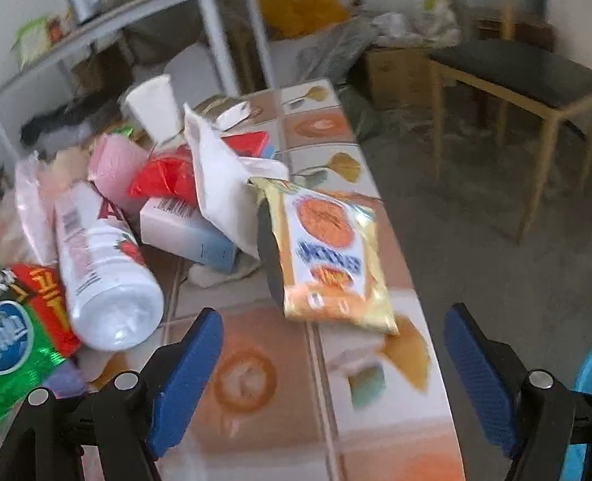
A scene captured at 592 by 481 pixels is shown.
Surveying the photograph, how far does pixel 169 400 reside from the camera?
0.242ft

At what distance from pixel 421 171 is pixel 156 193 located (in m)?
0.981

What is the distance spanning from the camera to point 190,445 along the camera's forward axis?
0.158 meters

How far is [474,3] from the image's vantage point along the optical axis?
1115 mm

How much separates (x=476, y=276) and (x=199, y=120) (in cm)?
71.7

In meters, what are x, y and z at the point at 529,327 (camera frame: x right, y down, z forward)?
(0.491, 0.195, 0.587)

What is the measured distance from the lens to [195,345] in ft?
0.314

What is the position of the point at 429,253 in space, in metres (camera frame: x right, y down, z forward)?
(0.330, 0.034, 0.803)

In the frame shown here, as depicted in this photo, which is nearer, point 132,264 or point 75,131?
point 132,264

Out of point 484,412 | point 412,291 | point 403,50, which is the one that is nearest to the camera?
point 484,412

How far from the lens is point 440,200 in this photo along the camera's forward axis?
3.029 ft

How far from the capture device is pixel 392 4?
1.639 meters

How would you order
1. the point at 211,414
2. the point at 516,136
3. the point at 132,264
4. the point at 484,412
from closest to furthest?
the point at 484,412 → the point at 211,414 → the point at 132,264 → the point at 516,136

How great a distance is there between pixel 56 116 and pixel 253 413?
156.9 centimetres

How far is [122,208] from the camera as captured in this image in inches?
9.44

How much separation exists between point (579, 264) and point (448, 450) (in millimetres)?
800

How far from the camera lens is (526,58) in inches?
24.35

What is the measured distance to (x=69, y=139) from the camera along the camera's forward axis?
1181 millimetres

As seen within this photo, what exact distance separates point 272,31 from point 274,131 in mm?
1417

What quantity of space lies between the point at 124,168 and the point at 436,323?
65.3cm

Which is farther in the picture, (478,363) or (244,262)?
(244,262)

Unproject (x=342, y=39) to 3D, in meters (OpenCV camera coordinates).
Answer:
(0.169, -0.792, 1.171)

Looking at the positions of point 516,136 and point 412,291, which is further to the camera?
point 516,136
